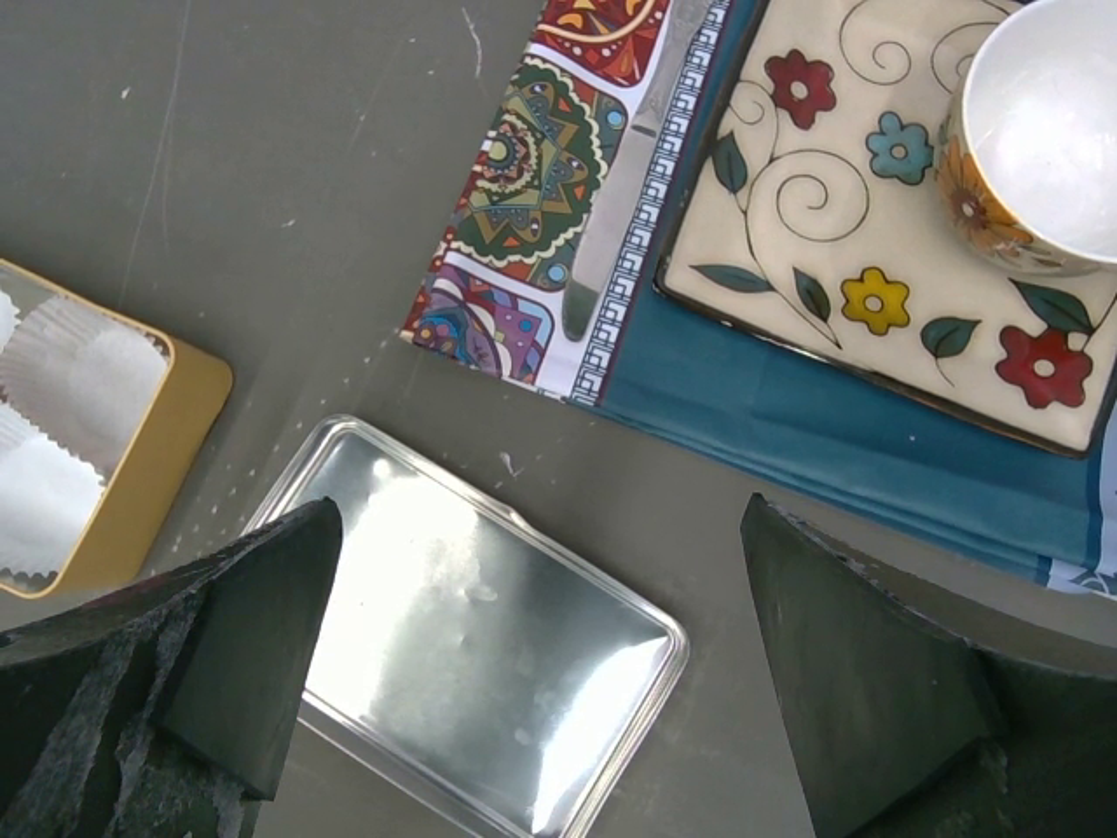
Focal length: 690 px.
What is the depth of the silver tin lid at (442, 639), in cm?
29.9
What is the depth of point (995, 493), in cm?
31.0
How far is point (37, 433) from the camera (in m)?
0.308
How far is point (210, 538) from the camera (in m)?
0.310
